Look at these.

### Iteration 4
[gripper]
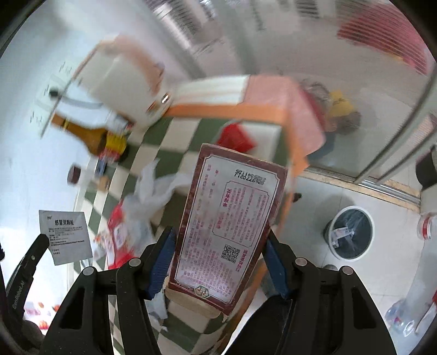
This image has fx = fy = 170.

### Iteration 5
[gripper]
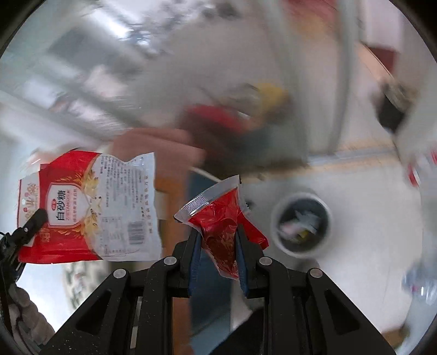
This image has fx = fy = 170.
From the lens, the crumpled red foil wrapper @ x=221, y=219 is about 0.109 m away.
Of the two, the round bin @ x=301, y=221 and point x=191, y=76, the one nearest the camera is point x=191, y=76.
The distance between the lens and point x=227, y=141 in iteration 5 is 0.662 m.
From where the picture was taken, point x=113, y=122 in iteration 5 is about 0.515 m away.
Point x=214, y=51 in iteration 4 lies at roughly 0.377 m from the camera.
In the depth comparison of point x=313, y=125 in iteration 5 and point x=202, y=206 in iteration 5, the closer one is point x=202, y=206 in iteration 5.
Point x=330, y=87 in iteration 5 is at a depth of 0.360 m.
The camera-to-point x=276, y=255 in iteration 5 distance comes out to 0.794 m.
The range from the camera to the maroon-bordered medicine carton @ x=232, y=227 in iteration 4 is 0.116 m.
